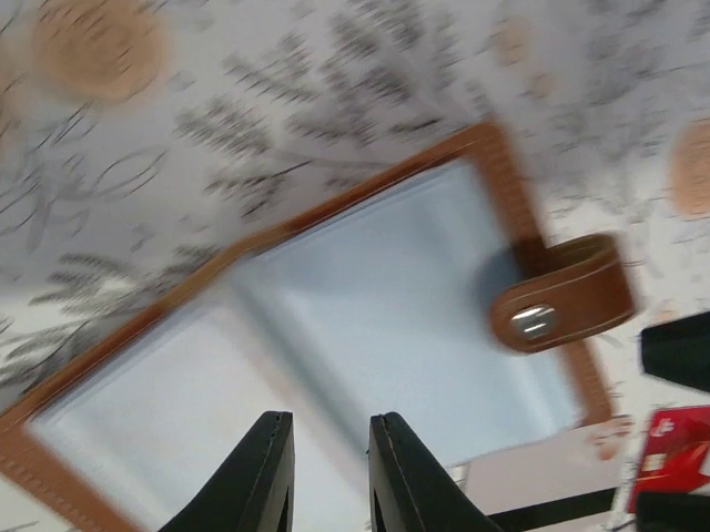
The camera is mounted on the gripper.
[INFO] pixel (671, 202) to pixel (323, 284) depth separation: 2.8 in
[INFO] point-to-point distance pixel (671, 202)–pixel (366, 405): 5.9 in
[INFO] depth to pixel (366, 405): 5.7 in
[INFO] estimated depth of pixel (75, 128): 4.5 in
